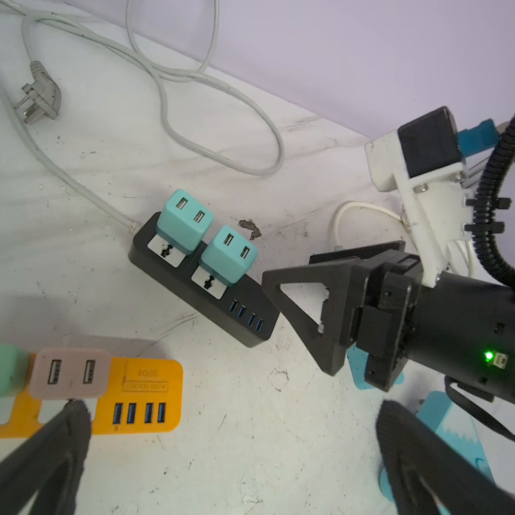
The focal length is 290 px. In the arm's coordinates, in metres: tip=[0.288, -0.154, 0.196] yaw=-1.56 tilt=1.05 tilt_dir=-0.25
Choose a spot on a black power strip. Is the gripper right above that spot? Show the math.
Black power strip: at (243, 312)
Where the gripper would land: (153, 429)
Gap right in the picture ≈ 0.074 m
Gap up in the picture ≈ 0.093 m
Picture right, in the arm's axes = (cos(yaw), sin(yaw)) = (cos(-1.56), sin(-1.56)) = (0.011, -1.000)
Picture up, in the arm's axes = (-sin(yaw), cos(yaw)) = (1.000, 0.011)
Move = gap right * picture right + gap up * picture up = 0.074 * (0.011, -1.000) + 0.093 * (1.000, 0.011) = (0.094, -0.073) m
Goal = tip + move = (0.288, -0.154) + (0.094, -0.073) = (0.382, -0.227) m
Length of the move = sqrt(0.094^2 + (-0.073)^2) = 0.119 m
Lined up (within 0.02 m)? 0.119 >= 0.02, so no
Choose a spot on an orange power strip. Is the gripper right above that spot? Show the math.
Orange power strip: at (143, 381)
Where the gripper would land: (153, 429)
Gap right in the picture ≈ -0.012 m
Gap up in the picture ≈ 0.030 m
Picture right, in the arm's axes = (cos(yaw), sin(yaw)) = (cos(-1.56), sin(-1.56)) = (0.011, -1.000)
Picture up, in the arm's axes = (-sin(yaw), cos(yaw)) = (1.000, 0.011)
Move = gap right * picture right + gap up * picture up = -0.012 * (0.011, -1.000) + 0.030 * (1.000, 0.011) = (0.030, 0.012) m
Goal = tip + move = (0.288, -0.154) + (0.030, 0.012) = (0.318, -0.142) m
Length of the move = sqrt(0.030^2 + 0.012^2) = 0.032 m
Lined up (within 0.02 m)? 0.032 >= 0.02, so no
